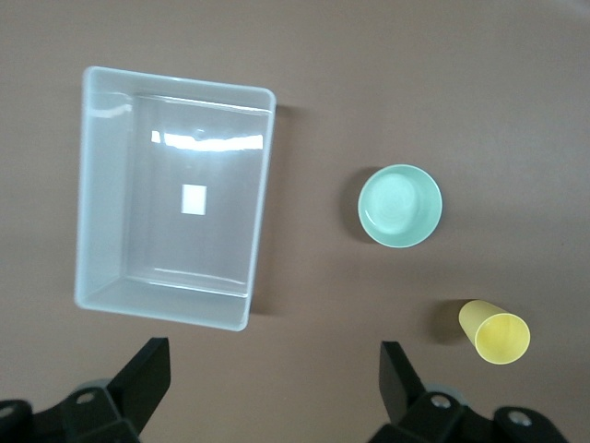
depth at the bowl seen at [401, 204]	55.5 cm
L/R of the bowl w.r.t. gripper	right
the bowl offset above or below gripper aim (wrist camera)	6.0 cm up
